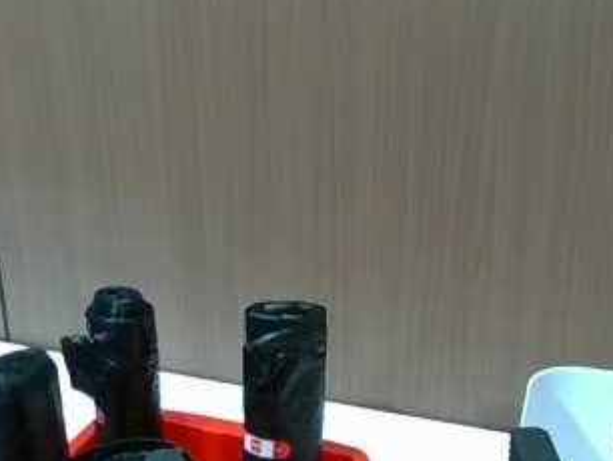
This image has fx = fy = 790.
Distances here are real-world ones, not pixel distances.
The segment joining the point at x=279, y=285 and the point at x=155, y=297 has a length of 11.8 centimetres.
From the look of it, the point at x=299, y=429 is 43.1 centimetres from the camera.
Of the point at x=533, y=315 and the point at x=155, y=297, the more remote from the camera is the point at x=155, y=297.
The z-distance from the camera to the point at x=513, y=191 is 55.3 centimetres.
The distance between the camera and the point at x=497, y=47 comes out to 52.6 centimetres.
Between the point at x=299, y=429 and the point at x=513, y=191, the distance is 23.6 centimetres.
